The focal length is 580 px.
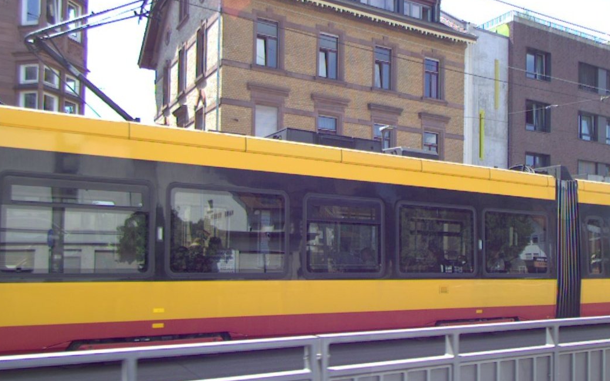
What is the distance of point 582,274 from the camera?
12.1 metres

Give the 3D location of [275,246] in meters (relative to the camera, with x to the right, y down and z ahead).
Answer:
(-0.45, 0.85, 9.06)

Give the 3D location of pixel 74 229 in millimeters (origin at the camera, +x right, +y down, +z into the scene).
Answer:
(-3318, 560, 8634)

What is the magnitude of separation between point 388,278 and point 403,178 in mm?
1733

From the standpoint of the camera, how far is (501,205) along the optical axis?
11.2m

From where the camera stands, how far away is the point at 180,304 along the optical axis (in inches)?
321

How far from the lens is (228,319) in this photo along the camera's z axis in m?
8.46

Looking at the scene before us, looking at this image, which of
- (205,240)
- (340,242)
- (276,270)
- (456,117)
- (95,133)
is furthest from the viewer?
(456,117)

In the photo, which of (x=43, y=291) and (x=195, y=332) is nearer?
(x=43, y=291)

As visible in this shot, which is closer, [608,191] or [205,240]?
[205,240]

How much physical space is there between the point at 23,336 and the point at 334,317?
14.4ft

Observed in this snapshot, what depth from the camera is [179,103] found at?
95.5 ft

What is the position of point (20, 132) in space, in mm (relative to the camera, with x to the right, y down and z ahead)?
(-3486, -673, 7480)

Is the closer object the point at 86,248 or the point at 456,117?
the point at 86,248

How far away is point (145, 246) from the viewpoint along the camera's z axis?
26.7 feet

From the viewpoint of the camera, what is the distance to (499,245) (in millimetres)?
11379

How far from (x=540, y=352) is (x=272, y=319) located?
425 cm

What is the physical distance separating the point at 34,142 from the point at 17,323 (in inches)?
85.2

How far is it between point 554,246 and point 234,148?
23.9 feet

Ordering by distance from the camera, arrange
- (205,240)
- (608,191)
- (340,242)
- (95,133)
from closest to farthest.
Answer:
(95,133) → (340,242) → (205,240) → (608,191)

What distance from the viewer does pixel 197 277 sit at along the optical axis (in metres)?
8.27

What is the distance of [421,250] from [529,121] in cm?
2537

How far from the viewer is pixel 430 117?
29.6m
